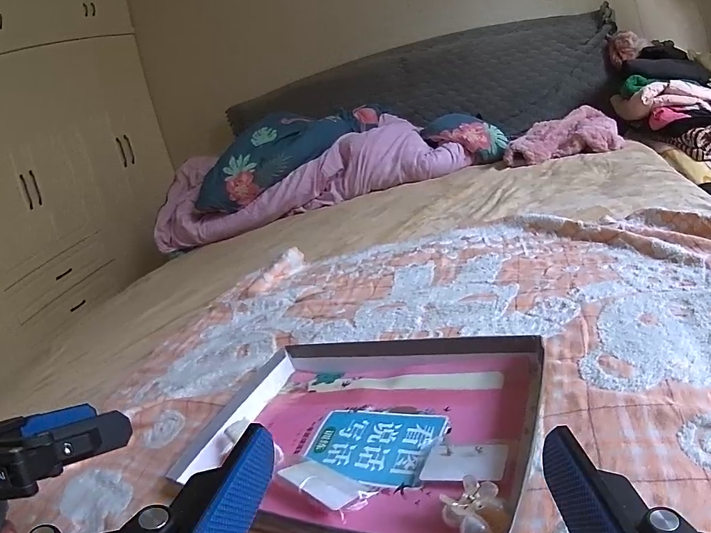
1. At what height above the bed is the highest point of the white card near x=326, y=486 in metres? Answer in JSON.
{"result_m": 0.024}
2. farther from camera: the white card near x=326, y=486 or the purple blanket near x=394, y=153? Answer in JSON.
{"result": "purple blanket"}
